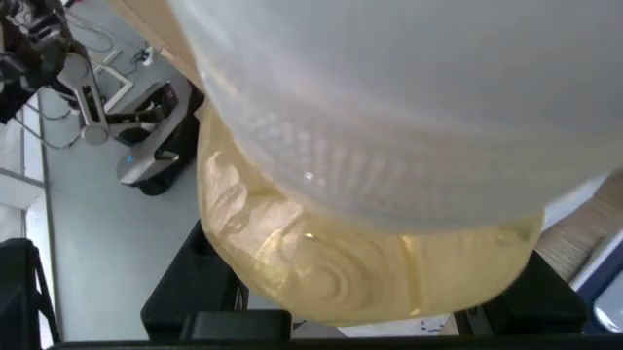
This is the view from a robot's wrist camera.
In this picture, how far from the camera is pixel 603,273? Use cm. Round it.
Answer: Around 22cm
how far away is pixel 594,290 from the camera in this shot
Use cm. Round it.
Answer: Around 22cm
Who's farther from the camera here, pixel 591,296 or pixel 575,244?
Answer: Pixel 575,244
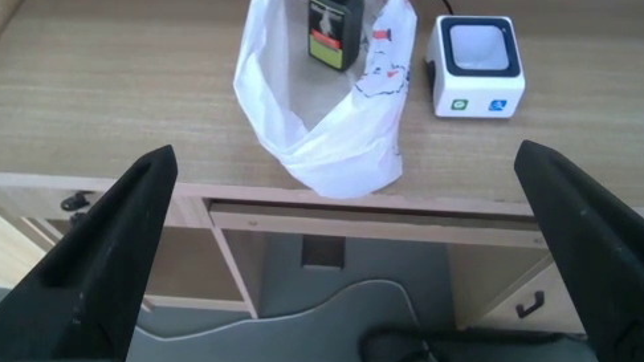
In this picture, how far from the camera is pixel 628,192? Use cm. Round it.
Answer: Around 49cm
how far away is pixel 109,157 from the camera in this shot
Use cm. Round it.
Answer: Around 49cm
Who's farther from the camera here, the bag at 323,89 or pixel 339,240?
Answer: Pixel 339,240
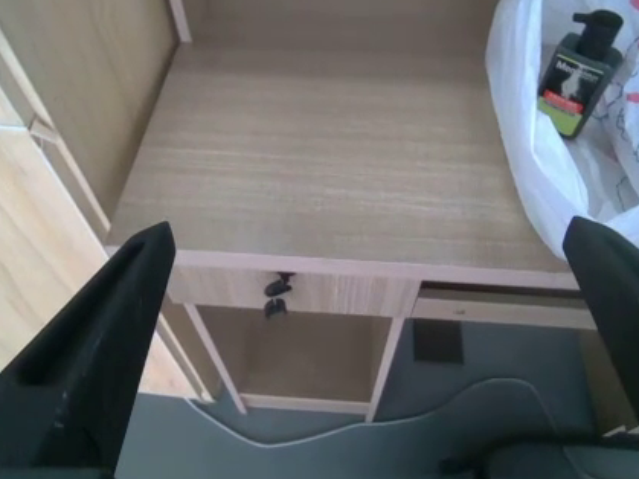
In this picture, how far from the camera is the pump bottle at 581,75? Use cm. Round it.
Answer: Around 52cm
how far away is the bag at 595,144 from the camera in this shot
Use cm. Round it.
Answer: Around 57cm
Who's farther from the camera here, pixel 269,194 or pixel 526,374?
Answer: Pixel 526,374
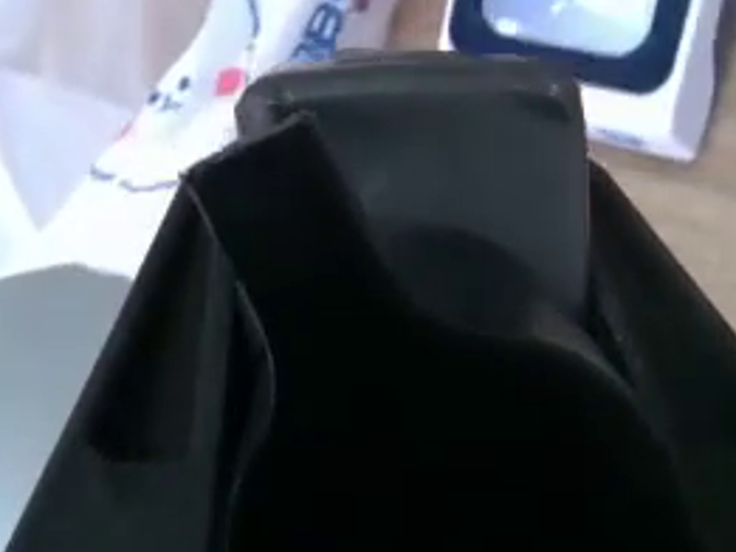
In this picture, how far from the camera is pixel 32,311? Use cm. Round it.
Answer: Around 162cm
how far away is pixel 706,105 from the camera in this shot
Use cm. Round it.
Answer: Around 35cm
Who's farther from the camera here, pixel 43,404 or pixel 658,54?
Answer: Pixel 43,404
